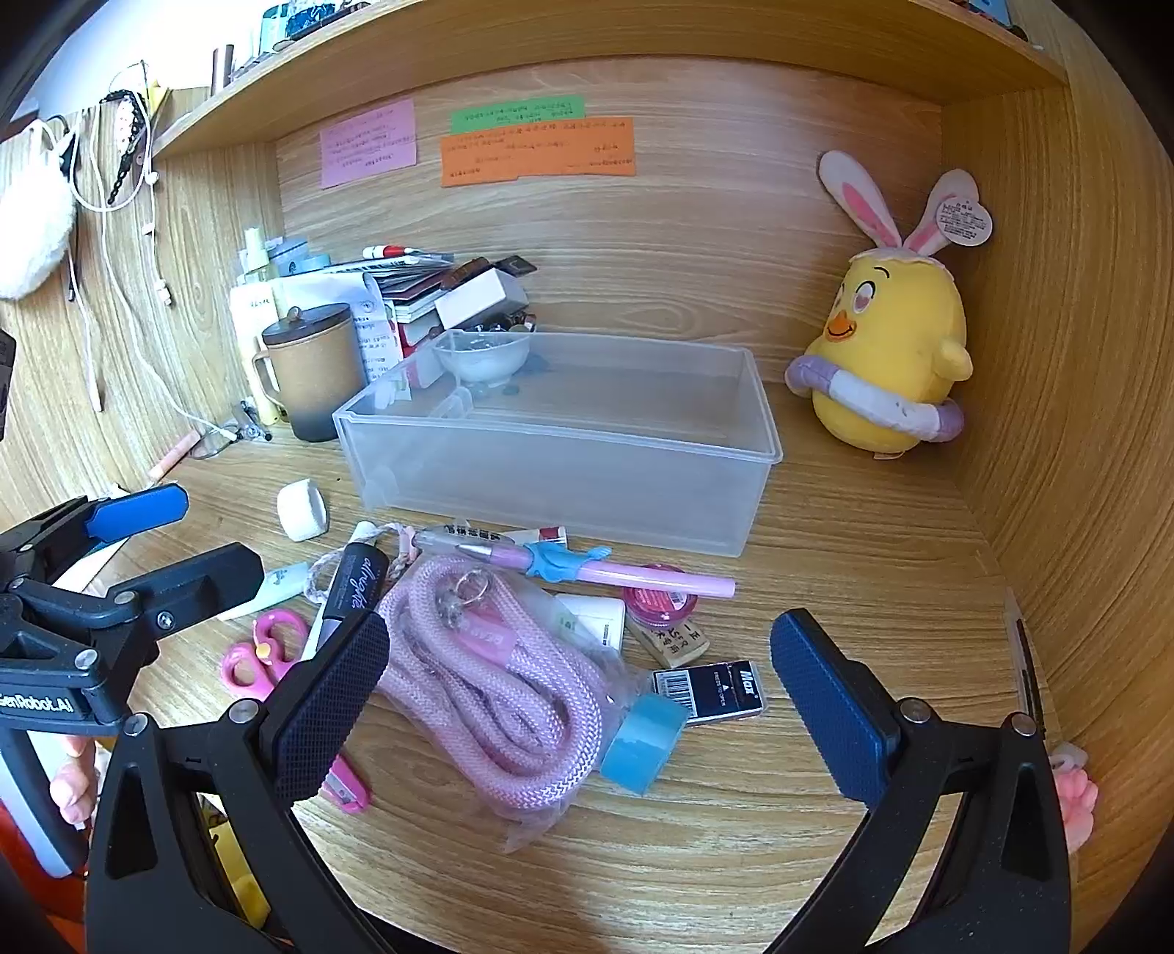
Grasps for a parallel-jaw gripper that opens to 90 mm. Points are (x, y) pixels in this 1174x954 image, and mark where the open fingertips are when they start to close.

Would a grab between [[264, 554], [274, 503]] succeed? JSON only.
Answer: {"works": false, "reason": "misses"}

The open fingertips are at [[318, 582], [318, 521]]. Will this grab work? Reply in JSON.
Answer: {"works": false, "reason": "finger_hits_object"}

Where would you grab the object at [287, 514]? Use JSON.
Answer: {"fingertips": [[280, 528], [339, 512]]}

